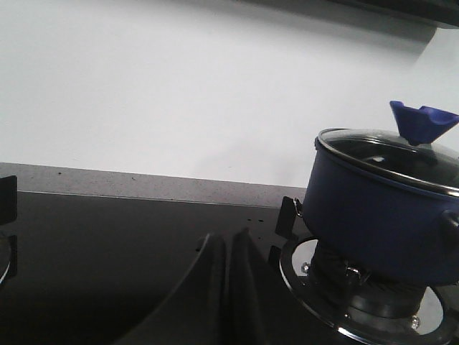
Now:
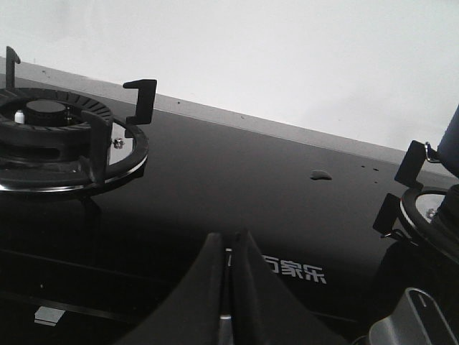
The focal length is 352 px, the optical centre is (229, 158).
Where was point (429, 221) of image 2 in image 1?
[304, 277]
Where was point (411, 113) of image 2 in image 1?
[291, 153]
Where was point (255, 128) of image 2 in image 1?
[145, 191]
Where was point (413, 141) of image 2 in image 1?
[285, 197]
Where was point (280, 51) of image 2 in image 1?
[161, 110]
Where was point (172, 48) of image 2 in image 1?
[45, 117]
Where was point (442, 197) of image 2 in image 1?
[316, 243]
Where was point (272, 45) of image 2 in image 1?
[153, 105]
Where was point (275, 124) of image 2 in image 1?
[167, 180]
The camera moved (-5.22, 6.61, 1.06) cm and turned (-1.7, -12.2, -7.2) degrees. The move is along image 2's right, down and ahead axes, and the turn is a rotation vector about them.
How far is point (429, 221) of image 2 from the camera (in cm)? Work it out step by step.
Match in image 1: (304, 277)
Lens distortion: small
With the camera's turn undone = (304, 277) rotated by (1.7, 12.2, 7.2) degrees = (370, 287)
Disparity in y = 287 − 221 = 66 px
Pixels from centre = 287 − 158 = 129 px
Depth = (focal length × move down − pixels from centre × move ahead) / disparity = (352 × 6.61 − 129 × 1.06) / 66 = (2326.72 − 136.74) / 66 = 2189.98 / 66 = 33.2 cm
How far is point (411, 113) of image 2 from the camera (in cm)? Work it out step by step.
Match in image 1: (291, 153)
Lens distortion: small
With the camera's turn undone = (291, 153) rotated by (1.7, 12.2, 7.2) degrees = (373, 155)
Disparity in y = 155 − 113 = 42 px
Pixels from centre = 155 − 158 = -3 px
Depth = (focal length × move down − pixels from centre × move ahead) / disparity = (352 × 6.61 − (-3) × 1.06) / 42 = (2326.72 − (-3.18)) / 42 = 2329.9 / 42 = 55.5 cm
